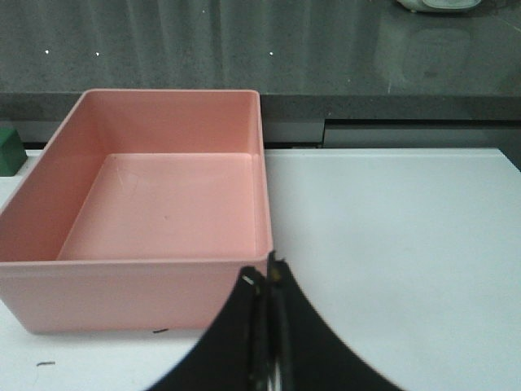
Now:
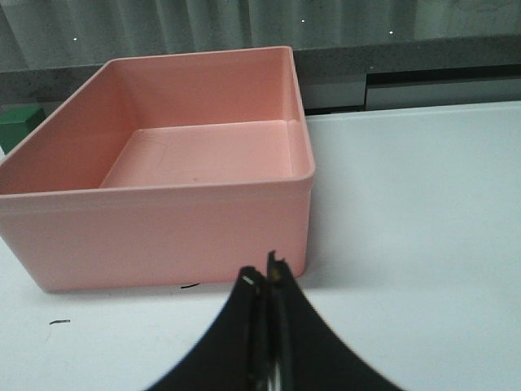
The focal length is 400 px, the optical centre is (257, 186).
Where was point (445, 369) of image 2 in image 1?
out of view
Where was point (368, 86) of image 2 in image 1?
[326, 127]
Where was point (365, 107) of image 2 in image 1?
[322, 145]
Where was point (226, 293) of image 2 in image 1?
[192, 339]
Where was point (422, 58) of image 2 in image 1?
[374, 109]
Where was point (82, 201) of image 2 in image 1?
[72, 272]
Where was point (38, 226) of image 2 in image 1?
[30, 288]
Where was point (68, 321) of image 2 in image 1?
[54, 363]
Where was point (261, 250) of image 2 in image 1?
hidden
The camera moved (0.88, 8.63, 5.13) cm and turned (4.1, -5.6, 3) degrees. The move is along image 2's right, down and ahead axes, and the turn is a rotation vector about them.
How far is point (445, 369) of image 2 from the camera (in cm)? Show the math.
In image 1: out of view, so can't triangulate
Depth by eye ~ 25.3 cm
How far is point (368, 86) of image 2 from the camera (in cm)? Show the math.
In image 1: (326, 127)
Lens distortion: small
Corrected for the turn = (326, 127) rotated by (-4.1, 5.6, -3) degrees = (364, 150)
Disparity in y = 150 - 86 = 64 px
Pixels from centre = 150 - 186 = -36 px
Depth = (focal length * move down - pixels from centre * move ahead) / disparity = (400 * 8.63 - (-36) * 5.13) / 64 = (3452 - (-184.68)) / 64 = 3636.68 / 64 = 56.8 cm
